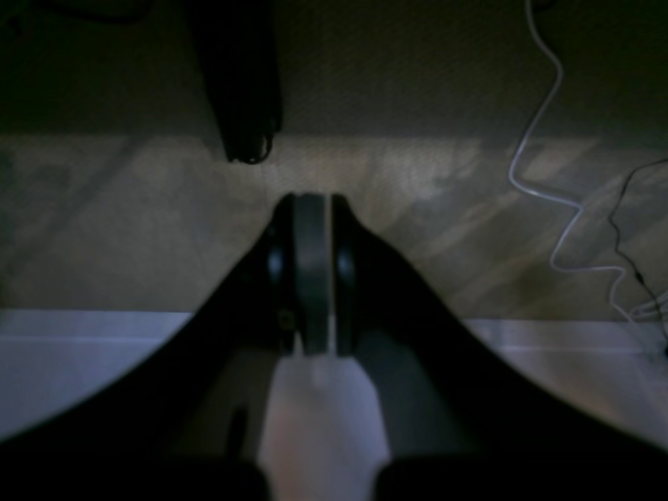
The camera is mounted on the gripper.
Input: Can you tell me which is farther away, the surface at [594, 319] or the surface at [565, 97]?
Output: The surface at [594, 319].
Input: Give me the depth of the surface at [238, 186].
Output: 66.2 cm.
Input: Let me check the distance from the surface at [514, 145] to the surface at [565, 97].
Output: 9.4 cm.
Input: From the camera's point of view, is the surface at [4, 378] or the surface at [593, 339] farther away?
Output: The surface at [593, 339].
